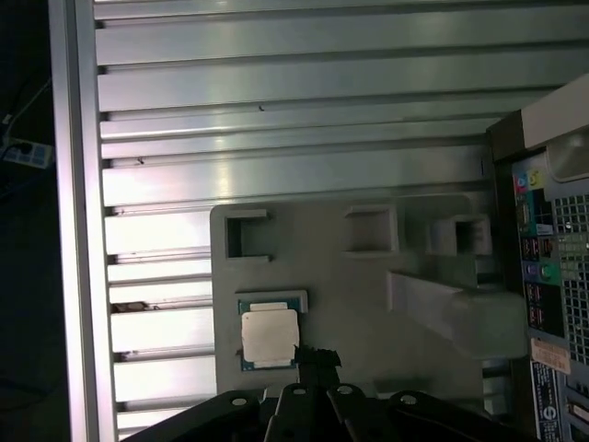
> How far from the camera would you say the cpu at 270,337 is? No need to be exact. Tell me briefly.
From the lens, the cpu at 270,337 is about 28 cm away.
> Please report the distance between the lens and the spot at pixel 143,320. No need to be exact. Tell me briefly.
The range from the camera to the spot at pixel 143,320 is 29 cm.
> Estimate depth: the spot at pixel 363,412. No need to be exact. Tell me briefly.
The depth of the spot at pixel 363,412 is 11 cm.
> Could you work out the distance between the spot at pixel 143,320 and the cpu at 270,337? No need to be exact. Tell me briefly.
From the spot at pixel 143,320 to the cpu at 270,337 it is 11 cm.
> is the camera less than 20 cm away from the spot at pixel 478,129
no
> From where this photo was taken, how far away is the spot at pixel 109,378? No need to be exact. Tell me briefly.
Seen from the camera, the spot at pixel 109,378 lies at a depth of 29 cm.
